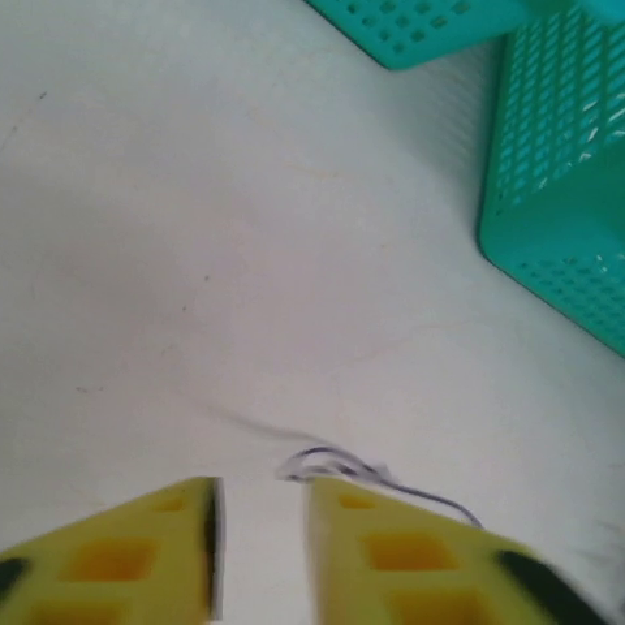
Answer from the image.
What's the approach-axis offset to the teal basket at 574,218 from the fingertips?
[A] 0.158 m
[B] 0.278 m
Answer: [A] 0.158 m
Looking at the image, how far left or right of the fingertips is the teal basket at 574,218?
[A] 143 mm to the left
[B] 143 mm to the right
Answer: [B] 143 mm to the right
